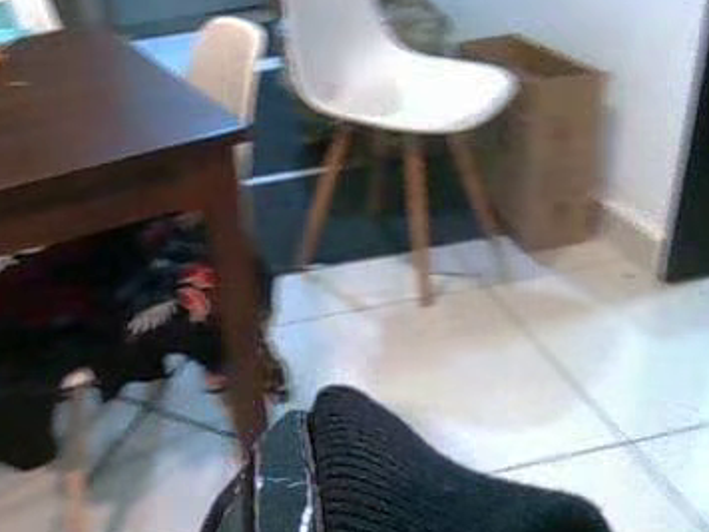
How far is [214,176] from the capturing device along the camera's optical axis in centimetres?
84.2

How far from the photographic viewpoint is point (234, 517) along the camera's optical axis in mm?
80

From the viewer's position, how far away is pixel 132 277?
1041 mm

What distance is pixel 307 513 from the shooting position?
0.078 meters

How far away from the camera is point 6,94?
970mm

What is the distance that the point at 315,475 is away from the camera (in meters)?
0.082

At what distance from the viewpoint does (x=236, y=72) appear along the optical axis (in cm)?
102.8

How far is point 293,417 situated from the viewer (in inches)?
3.67

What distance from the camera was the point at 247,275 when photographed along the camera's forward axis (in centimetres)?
90.8

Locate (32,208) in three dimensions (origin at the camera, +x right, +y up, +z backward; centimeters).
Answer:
(-31.8, 5.8, -77.5)
